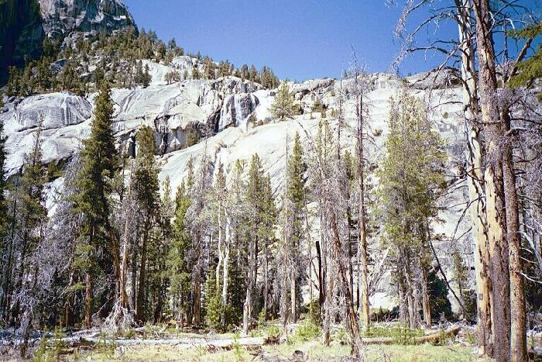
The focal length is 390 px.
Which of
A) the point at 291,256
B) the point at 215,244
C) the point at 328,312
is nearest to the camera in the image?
the point at 328,312

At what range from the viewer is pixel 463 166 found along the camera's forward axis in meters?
9.22

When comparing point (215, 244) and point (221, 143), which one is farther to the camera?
point (221, 143)

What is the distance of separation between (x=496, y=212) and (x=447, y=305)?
29.8 metres

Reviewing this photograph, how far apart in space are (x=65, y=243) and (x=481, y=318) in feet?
70.3

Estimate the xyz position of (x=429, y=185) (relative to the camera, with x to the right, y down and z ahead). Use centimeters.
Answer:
(916, 27, 2248)

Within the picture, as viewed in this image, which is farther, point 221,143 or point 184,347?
point 221,143

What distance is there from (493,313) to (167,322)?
3287 cm

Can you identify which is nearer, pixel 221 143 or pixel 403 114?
pixel 403 114

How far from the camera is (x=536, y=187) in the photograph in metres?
10.0

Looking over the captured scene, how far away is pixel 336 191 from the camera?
9.81 m

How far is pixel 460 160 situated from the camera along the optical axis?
9.66m

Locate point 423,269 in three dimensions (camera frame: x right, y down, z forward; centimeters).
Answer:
(837, 486, 2139)

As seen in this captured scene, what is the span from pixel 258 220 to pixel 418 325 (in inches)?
752

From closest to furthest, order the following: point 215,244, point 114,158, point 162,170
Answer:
point 114,158, point 215,244, point 162,170

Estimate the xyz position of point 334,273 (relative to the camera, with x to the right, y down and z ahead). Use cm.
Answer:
(168, 242, 1021)

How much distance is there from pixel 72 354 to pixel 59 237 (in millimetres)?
8963

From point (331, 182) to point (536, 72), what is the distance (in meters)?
4.76

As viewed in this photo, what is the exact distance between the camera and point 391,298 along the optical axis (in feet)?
111

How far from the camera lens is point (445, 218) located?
43156mm

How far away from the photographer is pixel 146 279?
150ft

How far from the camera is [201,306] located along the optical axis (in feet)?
139

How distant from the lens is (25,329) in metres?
13.3
